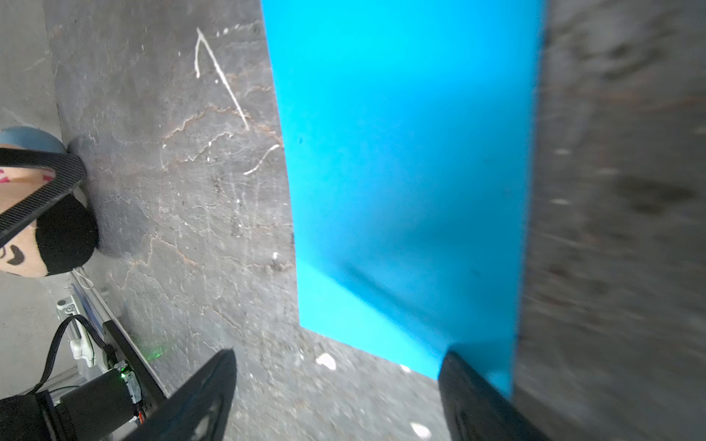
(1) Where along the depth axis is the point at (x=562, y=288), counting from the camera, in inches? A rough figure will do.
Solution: 3in.
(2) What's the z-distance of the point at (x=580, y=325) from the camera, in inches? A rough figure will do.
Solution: 3in.
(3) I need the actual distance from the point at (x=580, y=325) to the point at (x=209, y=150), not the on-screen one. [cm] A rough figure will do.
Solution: 19cm.
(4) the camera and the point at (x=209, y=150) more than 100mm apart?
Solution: Yes.
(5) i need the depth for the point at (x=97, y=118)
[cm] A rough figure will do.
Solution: 26cm.
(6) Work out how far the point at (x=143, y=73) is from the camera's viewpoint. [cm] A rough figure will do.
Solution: 19cm.
